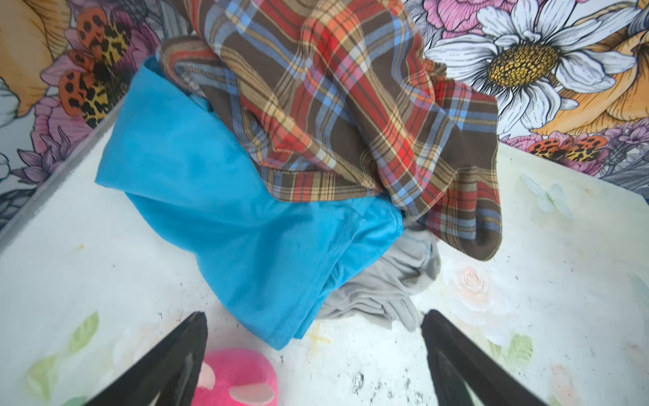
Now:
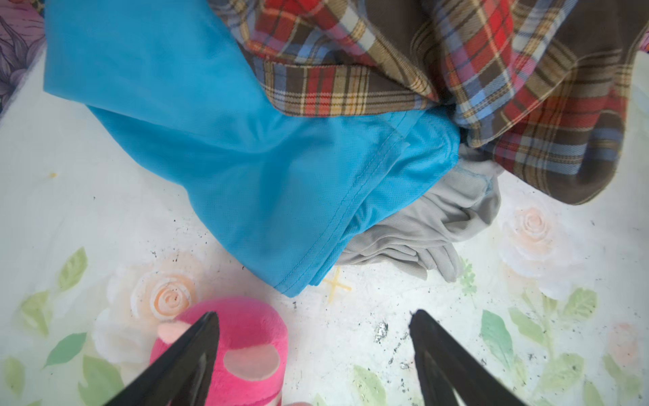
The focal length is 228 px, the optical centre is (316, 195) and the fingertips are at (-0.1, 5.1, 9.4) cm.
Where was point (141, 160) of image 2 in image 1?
[163, 234]
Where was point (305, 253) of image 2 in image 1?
[292, 307]
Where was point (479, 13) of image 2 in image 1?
[392, 149]
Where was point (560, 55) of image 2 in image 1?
[446, 168]
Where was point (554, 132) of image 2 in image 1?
[456, 212]
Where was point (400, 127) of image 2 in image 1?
[358, 208]
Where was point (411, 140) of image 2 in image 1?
[368, 216]
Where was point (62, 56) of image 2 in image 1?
[118, 159]
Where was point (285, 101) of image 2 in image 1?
[280, 192]
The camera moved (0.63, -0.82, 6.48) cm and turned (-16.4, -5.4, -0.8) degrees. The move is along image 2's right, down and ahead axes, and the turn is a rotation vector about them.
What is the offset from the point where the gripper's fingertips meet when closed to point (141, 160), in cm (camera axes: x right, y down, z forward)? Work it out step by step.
Match in image 1: (163, 234)
Lens distortion: small
With the camera's turn undone = (163, 234) rotated by (16.4, 5.4, 0.8) degrees = (193, 166)
Parallax in x = 193 - 141 = 52 px
Pixels from centre = 193 - 316 = -123 px
Depth = (focal length * move right - pixels from centre * move ahead) / parallax = (228 * 0.63 - (-123) * 6.48) / 52 = (143.64 - (-797.04)) / 52 = 940.68 / 52 = 18.1 cm
Right of the camera ≈ -14.0 cm
Down from the camera ≈ -2.6 cm
Offset = (right, down, depth) - fingertips = (-14.0, -2.6, 18.1) - (-0.1, 5.1, 9.4) = (-13.9, -7.7, 8.7) cm
Is that point where the fingertips would close? no
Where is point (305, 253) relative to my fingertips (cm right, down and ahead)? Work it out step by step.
Match in image 1: (292, 307)
Lens distortion: small, but non-square pixels can throw off triangulation
Depth by eye ≈ 18.2 cm
Right of the camera ≈ -0.9 cm
Down from the camera ≈ 4.3 cm
Offset = (right, down, depth) - fingertips = (-0.9, 4.3, 18.2) - (-0.1, 5.1, 9.4) = (-0.8, -0.8, 8.8) cm
Is that point where the fingertips would close? no
